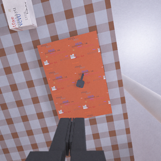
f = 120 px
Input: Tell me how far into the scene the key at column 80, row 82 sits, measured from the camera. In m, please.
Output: Approximately 0.333 meters.
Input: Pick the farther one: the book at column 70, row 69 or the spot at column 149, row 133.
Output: My answer is the spot at column 149, row 133.
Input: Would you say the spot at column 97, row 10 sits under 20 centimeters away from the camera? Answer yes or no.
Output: No.
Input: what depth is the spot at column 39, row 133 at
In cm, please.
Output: Somewhere near 39.7 centimeters.
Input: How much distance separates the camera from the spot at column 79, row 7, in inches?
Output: Roughly 12.2 inches from the viewpoint.
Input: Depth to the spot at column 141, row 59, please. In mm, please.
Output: I'd say 1079 millimeters.
